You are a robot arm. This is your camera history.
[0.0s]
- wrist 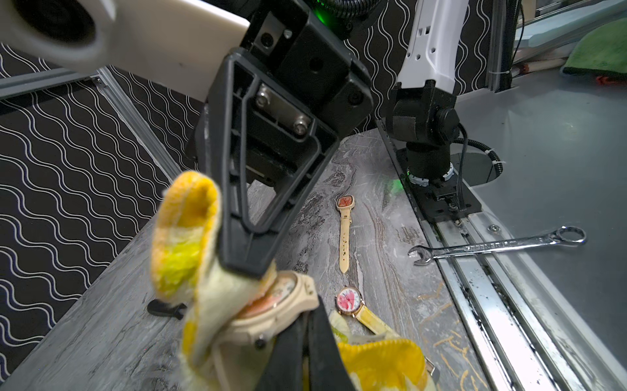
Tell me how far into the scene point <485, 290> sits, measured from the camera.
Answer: 234 mm
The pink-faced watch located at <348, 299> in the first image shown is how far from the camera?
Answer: 267 mm
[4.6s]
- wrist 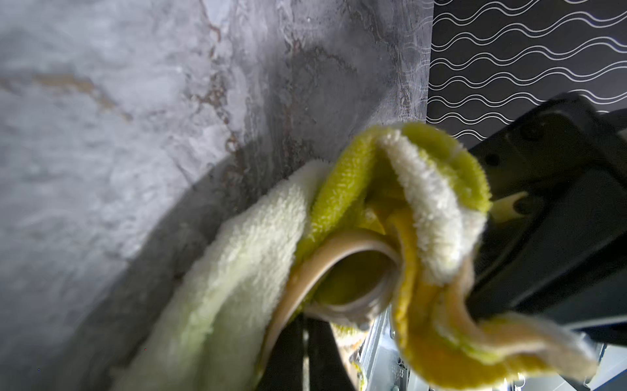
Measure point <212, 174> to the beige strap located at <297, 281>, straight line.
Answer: 39 mm
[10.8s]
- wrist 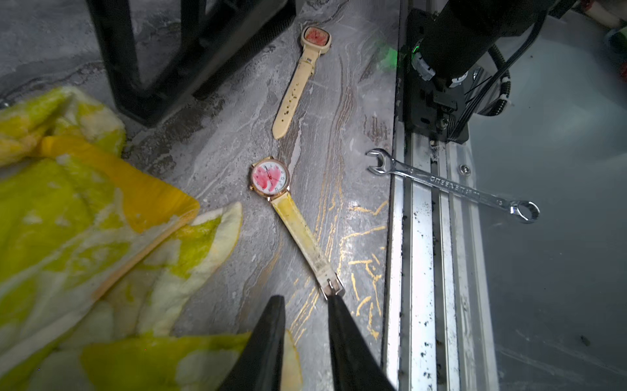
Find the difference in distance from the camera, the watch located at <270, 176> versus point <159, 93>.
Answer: 92 mm
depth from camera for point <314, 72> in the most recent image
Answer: 242 mm
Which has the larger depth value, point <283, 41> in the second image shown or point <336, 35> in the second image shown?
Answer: Point <336, 35> in the second image shown
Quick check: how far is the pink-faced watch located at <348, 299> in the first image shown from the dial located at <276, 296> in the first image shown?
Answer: 220 mm
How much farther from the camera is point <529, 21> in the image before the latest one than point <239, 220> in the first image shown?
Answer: 346 mm
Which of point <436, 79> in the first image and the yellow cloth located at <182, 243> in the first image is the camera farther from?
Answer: Point <436, 79> in the first image
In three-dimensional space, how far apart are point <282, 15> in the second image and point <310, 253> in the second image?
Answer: 80 mm
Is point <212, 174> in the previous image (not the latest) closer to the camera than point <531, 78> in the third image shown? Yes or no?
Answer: Yes
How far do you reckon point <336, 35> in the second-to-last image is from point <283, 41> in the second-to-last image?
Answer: 45 mm
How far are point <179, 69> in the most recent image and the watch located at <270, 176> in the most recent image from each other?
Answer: 106 mm
